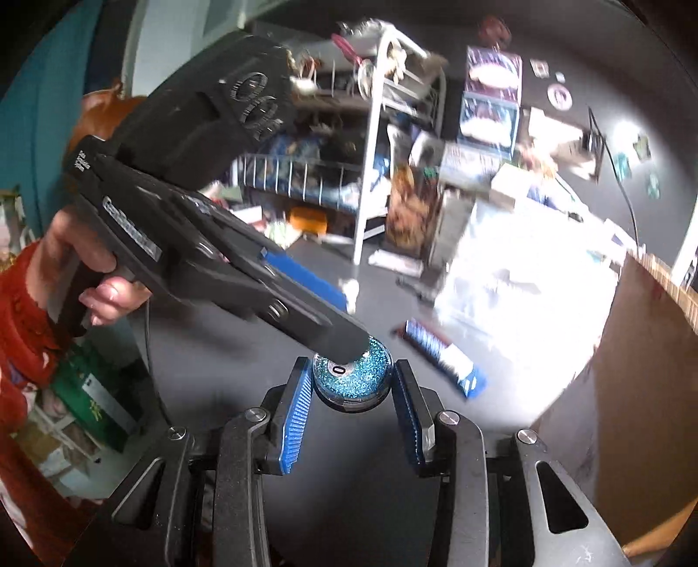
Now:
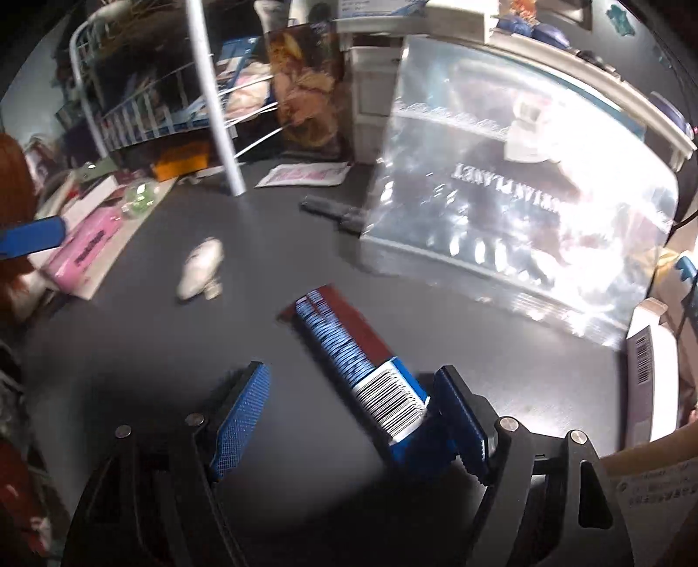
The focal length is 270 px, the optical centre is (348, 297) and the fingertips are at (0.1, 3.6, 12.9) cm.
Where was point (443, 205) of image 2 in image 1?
[475, 297]
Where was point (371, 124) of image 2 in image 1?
[443, 244]
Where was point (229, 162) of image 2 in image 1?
[359, 240]
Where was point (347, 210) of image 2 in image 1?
[424, 291]
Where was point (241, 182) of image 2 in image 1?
[360, 256]
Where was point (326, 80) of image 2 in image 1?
[424, 207]
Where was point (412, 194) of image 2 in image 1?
[461, 289]
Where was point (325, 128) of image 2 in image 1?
[415, 237]
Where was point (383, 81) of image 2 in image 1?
[457, 220]
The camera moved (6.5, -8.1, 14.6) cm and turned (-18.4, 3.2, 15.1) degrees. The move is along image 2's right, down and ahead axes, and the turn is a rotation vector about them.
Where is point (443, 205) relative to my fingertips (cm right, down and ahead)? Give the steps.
In image 1: (475, 297)
Lens distortion: small
Without the rotation = (475, 297) rotated by (18.4, -3.2, -15.1) degrees = (449, 176)
Disparity in y = 176 - 205 = -29 px
Pixels from centre = 176 - 297 = -121 px
Depth = (focal length * move down - pixels from centre * move ahead) / disparity = (270 * (-8.1) - (-121) * 14.6) / (-29) = (-2187 - (-1766.6)) / (-29) = -420.4 / (-29) = 14.5 cm
Right of the camera ≈ 5.6 cm
Down from the camera ≈ -5.4 cm
From the fingertips = (right, down, depth) - fingertips = (5.6, -5.4, 14.5) - (0.1, 3.6, 12.9) = (5.5, -9.0, 1.6) cm
Between the fingers? no
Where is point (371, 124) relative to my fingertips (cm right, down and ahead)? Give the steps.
In image 1: (443, 244)
Lens distortion: too large to triangulate
Estimated depth ≈ 21.4 cm
Right of the camera ≈ 2.1 cm
Down from the camera ≈ -16.2 cm
From the fingertips = (right, down, depth) - fingertips = (2.1, -16.2, 21.4) - (0.1, 3.6, 12.9) = (2.0, -19.8, 8.5) cm
Between the fingers? no
